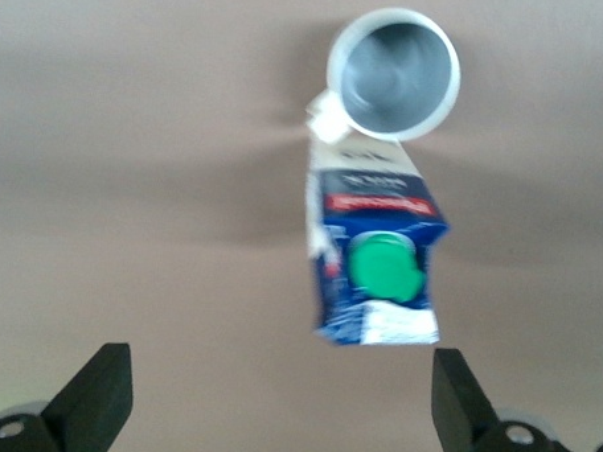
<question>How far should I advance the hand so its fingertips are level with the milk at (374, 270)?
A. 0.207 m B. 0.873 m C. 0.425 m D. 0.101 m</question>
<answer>D</answer>
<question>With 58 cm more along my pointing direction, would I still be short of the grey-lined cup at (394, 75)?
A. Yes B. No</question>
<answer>B</answer>
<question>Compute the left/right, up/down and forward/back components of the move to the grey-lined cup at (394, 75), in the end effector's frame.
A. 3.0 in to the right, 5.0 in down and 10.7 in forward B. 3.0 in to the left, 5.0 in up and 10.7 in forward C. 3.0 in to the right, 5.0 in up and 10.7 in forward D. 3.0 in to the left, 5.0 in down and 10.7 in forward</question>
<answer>C</answer>
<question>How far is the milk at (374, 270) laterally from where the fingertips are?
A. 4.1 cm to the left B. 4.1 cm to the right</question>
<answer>B</answer>
